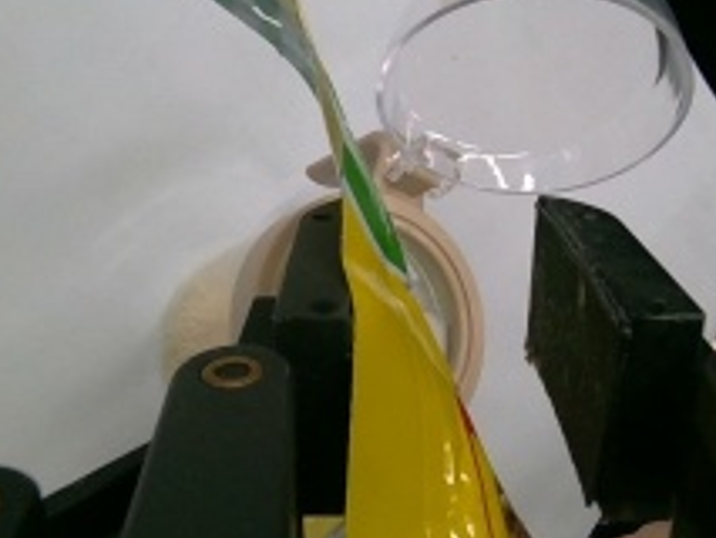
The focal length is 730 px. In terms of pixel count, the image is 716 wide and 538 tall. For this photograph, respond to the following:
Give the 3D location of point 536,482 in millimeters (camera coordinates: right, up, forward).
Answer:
(86, -103, 352)

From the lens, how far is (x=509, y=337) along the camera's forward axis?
359 millimetres

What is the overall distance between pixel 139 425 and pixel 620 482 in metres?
0.212

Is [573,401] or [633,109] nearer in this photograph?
[573,401]

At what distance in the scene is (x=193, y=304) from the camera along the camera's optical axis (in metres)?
0.284

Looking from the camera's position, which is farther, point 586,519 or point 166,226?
point 586,519

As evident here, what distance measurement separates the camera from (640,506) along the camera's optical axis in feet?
0.287

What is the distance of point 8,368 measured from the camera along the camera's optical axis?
24.8 centimetres

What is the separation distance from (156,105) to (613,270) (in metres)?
0.238

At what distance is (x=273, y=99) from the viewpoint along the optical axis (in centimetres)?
31.6

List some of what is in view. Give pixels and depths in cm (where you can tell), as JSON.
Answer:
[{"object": "clear lid", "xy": [532, 62]}, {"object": "open jar", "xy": [458, 304], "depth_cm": 23.2}]

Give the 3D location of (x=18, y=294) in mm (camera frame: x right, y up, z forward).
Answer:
(-116, -9, 254)

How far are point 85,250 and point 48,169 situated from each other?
32 millimetres

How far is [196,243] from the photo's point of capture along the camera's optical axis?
28.8cm

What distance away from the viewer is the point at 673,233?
43.5cm

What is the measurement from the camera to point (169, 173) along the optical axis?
287mm

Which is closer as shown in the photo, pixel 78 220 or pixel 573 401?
pixel 573 401

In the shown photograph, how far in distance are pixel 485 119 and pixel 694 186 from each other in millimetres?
298
